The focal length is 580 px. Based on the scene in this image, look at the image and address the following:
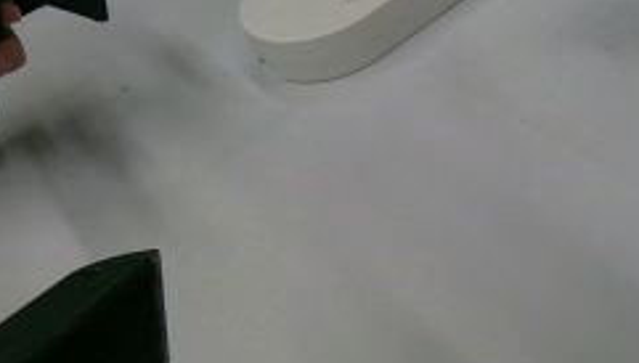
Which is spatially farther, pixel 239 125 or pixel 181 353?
pixel 239 125

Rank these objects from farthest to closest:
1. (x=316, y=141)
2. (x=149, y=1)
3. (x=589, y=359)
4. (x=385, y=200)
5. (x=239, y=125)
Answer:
(x=149, y=1) → (x=239, y=125) → (x=316, y=141) → (x=385, y=200) → (x=589, y=359)

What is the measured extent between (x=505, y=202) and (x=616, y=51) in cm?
10.9

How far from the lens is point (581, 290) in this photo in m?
0.207

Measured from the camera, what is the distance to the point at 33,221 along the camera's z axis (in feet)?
1.119

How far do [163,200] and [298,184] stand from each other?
0.077m

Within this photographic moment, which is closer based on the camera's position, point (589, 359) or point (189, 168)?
point (589, 359)

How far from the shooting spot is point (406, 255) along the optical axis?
244mm

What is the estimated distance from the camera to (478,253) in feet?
0.763

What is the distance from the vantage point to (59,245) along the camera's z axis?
320 millimetres

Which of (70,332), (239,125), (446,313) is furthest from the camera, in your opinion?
(239,125)

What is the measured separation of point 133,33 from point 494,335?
357 millimetres

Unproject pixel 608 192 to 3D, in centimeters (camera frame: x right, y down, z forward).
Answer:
(12.2, 0.4, 23.1)

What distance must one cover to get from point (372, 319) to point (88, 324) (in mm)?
167

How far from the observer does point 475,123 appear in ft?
0.923

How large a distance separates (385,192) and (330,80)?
3.80 inches

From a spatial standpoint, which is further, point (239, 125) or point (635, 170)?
point (239, 125)

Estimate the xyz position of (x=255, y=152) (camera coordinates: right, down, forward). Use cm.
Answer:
(-3.3, -1.5, 31.9)

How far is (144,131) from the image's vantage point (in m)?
0.365

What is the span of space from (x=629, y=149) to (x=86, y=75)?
359 millimetres

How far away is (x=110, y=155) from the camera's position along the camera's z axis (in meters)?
0.360

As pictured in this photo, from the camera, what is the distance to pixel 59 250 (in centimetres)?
31.8

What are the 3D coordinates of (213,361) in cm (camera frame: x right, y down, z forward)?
(-4.4, 7.5, 24.1)
